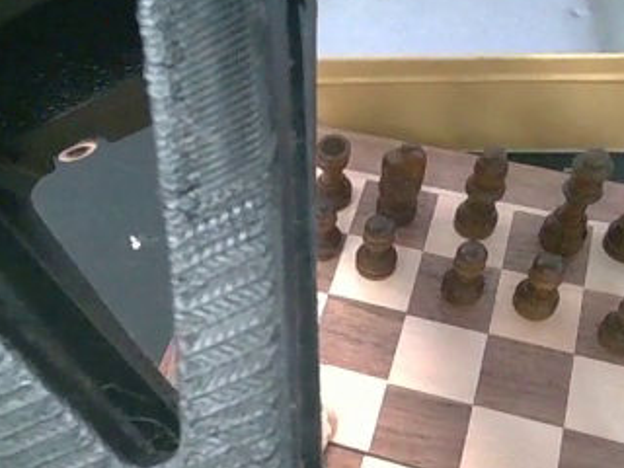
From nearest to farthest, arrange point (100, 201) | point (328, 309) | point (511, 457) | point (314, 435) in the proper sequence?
point (314, 435), point (511, 457), point (328, 309), point (100, 201)

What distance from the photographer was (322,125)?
0.355 m

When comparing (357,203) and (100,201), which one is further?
(100,201)

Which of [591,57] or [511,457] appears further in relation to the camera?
[591,57]

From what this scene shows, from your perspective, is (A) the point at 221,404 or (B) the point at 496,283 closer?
(A) the point at 221,404

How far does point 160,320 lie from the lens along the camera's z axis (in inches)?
12.60

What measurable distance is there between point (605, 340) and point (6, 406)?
0.840 ft

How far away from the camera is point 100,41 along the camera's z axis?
0.094 m

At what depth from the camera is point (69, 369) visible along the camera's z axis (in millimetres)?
68

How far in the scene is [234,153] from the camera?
0.061 m

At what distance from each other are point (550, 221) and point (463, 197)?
0.122 feet

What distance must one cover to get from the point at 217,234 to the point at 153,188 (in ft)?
1.018

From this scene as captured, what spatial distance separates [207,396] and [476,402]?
0.733ft

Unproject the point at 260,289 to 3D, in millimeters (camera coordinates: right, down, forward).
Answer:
(-4, 5, 63)

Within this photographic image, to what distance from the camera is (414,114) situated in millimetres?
351

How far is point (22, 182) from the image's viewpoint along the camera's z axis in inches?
4.15

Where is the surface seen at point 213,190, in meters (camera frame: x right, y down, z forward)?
(-0.008, -0.003, 0.061)

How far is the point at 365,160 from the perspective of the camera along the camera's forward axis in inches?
13.34

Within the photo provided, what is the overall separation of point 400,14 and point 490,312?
0.666 ft

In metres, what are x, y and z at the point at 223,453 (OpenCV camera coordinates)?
(-0.008, 0.019, 0.064)

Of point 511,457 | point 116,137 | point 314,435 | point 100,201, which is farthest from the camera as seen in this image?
point 100,201

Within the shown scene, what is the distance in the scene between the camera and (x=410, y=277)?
30.3 cm

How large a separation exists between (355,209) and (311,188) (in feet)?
0.773
